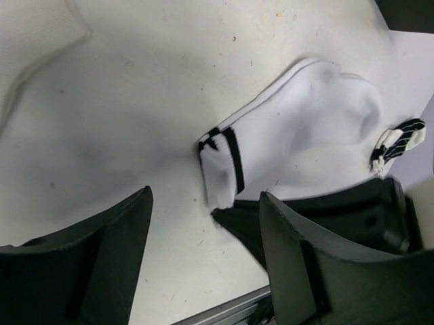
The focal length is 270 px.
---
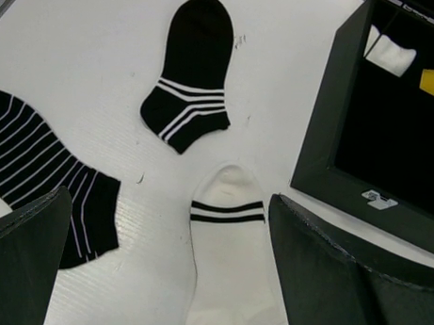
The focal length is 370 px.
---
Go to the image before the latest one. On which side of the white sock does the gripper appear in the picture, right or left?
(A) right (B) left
B
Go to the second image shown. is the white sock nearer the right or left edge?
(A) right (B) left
A
